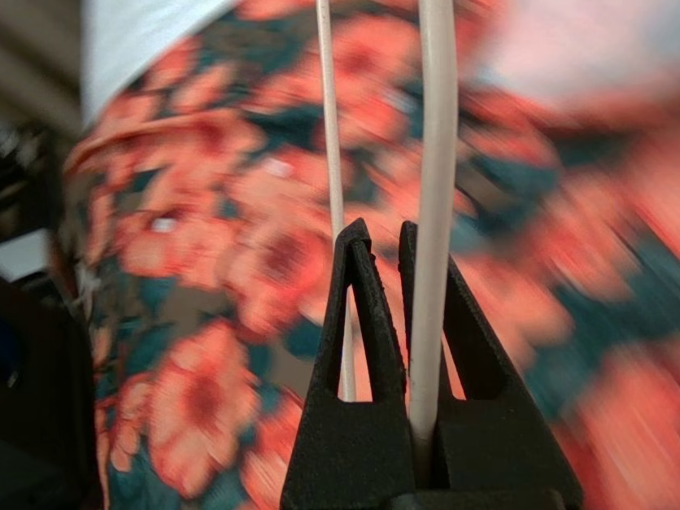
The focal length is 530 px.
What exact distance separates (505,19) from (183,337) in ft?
0.980

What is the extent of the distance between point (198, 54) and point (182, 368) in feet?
1.037

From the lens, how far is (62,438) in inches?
16.17

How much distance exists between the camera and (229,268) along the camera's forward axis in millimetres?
369

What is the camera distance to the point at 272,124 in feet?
1.312

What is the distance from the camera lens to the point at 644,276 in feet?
0.732

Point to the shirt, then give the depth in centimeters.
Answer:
[194,289], 38.2 centimeters

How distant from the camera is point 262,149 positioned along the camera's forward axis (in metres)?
0.403

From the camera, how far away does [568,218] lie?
25.6 centimetres

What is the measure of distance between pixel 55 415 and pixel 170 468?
15.2 cm

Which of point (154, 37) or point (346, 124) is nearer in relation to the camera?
point (346, 124)

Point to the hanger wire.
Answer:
[434, 128]

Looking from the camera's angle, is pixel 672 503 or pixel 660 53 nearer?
pixel 672 503

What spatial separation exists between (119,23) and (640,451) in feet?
2.287

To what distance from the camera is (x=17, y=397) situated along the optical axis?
39.1 cm

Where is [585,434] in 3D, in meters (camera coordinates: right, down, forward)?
(0.095, 0.070, 0.200)

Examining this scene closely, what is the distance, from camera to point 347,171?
0.345 metres

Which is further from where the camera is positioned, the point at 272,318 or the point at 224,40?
the point at 224,40

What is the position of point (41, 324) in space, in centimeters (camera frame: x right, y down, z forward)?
(-25.7, 5.9, 45.3)
